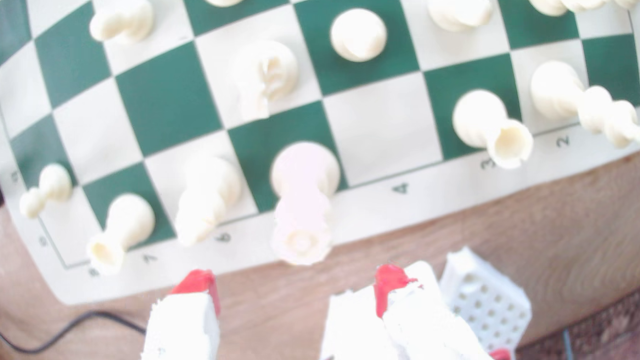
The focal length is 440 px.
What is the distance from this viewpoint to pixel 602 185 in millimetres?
172

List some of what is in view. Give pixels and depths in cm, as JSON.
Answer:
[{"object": "queen", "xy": [303, 211], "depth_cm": 12.7}]

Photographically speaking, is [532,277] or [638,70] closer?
[638,70]

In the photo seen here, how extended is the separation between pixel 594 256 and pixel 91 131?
0.25m

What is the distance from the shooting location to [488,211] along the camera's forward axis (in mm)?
176

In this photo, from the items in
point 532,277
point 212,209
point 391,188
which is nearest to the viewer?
point 212,209

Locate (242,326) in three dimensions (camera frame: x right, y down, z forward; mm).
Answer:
(-37, 70, 196)

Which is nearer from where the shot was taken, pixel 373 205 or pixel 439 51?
pixel 439 51

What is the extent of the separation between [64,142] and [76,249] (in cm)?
5.5

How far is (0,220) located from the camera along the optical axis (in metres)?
0.17

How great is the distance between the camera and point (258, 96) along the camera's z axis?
118 millimetres

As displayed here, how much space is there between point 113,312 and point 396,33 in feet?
0.62

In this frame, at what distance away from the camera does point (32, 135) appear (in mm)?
157

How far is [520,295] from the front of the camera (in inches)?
6.99

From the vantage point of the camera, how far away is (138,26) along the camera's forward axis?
0.440 ft

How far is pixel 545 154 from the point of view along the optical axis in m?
0.17

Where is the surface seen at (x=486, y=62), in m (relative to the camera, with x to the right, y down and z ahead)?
(0.062, -0.045, 0.150)

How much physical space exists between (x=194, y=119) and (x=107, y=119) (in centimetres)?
3.9
